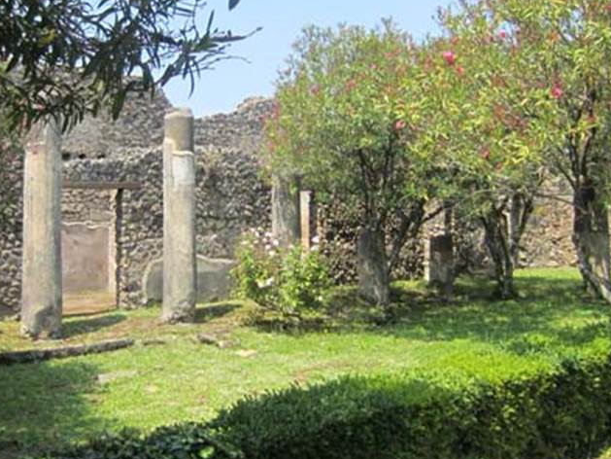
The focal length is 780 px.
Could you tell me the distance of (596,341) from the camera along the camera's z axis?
693 centimetres

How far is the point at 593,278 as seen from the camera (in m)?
7.06

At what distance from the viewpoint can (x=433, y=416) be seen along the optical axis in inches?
196

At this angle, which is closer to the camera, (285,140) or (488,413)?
(488,413)

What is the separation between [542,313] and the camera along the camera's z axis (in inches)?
542

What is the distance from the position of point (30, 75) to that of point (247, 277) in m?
8.65

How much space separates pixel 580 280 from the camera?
18789 mm

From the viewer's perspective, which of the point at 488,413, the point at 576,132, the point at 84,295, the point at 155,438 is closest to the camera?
the point at 155,438

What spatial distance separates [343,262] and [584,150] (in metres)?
10.8

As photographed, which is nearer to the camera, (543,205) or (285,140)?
(285,140)

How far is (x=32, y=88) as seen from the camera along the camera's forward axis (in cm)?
387

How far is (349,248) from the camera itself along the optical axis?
17.5 meters

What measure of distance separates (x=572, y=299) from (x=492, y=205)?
261 cm

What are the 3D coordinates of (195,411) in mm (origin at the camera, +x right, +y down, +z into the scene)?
(-995, 1639, 7103)

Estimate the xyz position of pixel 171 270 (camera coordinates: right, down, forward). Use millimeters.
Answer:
(-2156, 663, 12468)

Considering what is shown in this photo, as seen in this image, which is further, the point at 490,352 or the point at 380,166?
the point at 380,166

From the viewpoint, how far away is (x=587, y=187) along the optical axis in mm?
7313

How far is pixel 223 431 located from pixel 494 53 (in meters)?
4.44

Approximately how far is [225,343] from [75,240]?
7.91m

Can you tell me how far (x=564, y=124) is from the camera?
21.6 ft

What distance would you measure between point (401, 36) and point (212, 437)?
33.6ft

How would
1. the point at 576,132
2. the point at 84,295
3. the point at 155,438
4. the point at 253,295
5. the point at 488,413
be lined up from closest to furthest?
the point at 155,438 < the point at 488,413 < the point at 576,132 < the point at 253,295 < the point at 84,295

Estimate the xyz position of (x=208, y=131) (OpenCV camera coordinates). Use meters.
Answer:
(-2.67, -2.69, 21.22)
